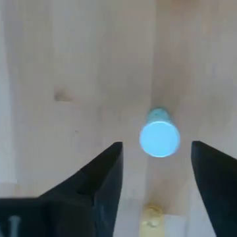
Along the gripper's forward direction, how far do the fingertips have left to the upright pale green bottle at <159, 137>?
That'd be 1.5 in.
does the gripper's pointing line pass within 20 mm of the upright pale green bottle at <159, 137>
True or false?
True
